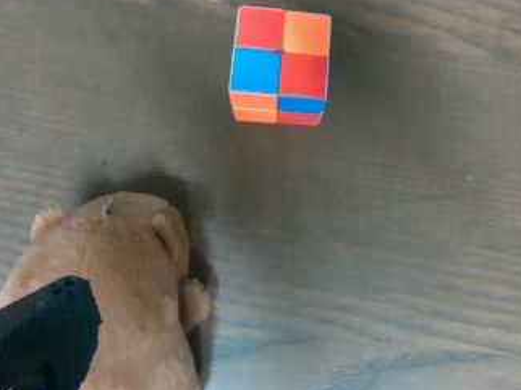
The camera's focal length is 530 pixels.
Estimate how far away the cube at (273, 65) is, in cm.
27.3
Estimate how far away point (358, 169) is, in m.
0.312
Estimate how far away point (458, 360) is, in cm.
28.8
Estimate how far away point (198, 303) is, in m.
0.258
